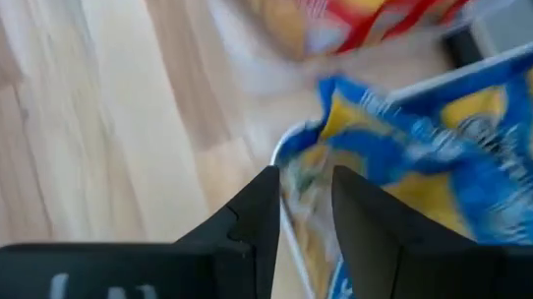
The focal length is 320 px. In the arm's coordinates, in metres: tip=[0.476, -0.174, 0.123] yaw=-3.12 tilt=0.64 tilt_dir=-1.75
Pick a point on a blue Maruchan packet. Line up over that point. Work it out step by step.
Blue Maruchan packet: at (473, 149)
Going straight down, the gripper lands at: (283, 188)
Error right in the image ≈ 0.090 m
Error up in the image ≈ 0.019 m
Image right, in the arm's axes = (cos(yaw), sin(yaw)) = (cos(-3.12), sin(-3.12)) = (-1.000, -0.022)
Image up, in the arm's axes = (-sin(yaw), cos(yaw)) = (0.022, -1.000)
Move = error right · image right + error up · image up = 0.090 · (-1.000, -0.022) + 0.019 · (0.022, -1.000) = (-0.090, -0.021) m
New position = tip + move = (0.476, -0.174) + (-0.090, -0.021) = (0.386, -0.195) m
Distance to move = √((-0.090)² + (-0.021)²) = 0.092 m
Lined up already (within 0.02 m)? 0.092 ≥ 0.02, so no
